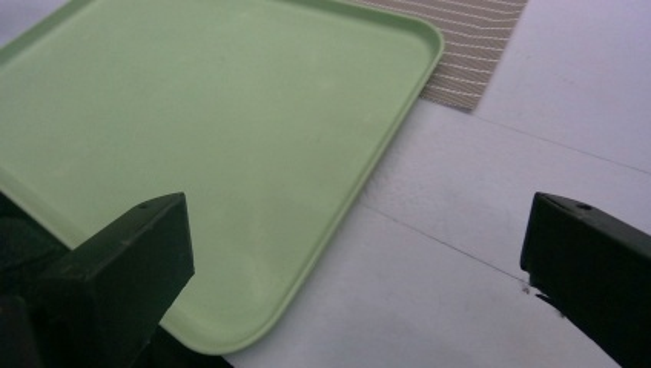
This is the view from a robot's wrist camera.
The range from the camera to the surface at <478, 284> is 16.8 cm.
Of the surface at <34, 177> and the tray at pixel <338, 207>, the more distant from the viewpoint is the surface at <34, 177>.
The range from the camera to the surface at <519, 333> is 15.5 cm.
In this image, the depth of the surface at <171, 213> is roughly 7.9 cm.
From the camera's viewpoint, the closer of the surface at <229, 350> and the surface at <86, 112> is the surface at <229, 350>.
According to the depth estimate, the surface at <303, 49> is 27.2 cm from the camera.
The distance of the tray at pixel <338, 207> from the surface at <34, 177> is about 22.7 cm.
